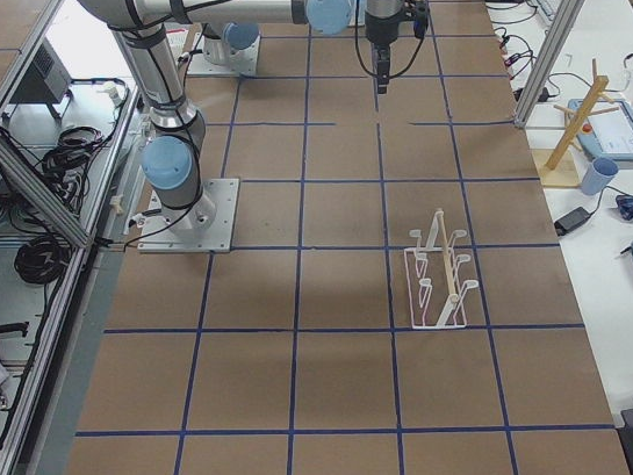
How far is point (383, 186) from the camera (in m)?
1.291
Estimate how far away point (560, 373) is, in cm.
100.2
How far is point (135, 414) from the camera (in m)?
0.964
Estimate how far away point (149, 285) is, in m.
1.125
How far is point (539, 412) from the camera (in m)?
0.959
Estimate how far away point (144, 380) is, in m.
1.003
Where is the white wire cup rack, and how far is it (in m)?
(437, 290), 1.110 m
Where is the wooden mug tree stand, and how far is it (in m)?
(561, 165), 1.403 m
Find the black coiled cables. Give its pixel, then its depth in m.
(40, 261), 1.995 m
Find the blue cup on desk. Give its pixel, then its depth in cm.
(601, 171), 130.4 cm
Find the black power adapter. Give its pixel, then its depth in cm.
(570, 221), 128.4 cm
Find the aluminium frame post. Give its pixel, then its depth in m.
(554, 44), 1.153 m
